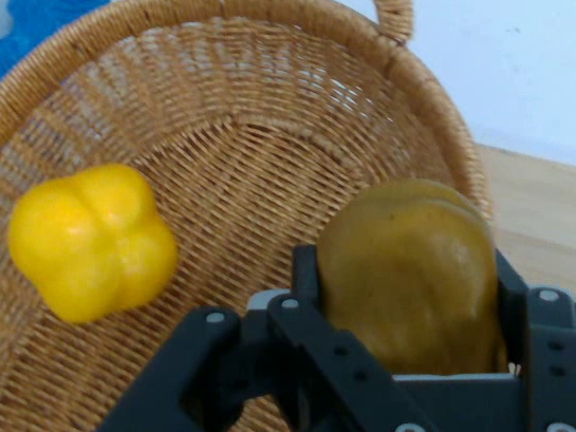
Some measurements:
Comparing point (300, 185) with point (382, 60), the nearer to the camera is point (382, 60).
Of point (428, 359) and point (69, 71), the camera is closer to point (428, 359).
Point (424, 307) is at a depth of 15.9 cm.
Point (15, 378) sits 35.7 cm from the camera.
Measured from the camera, point (153, 226) is 32.2 cm away.
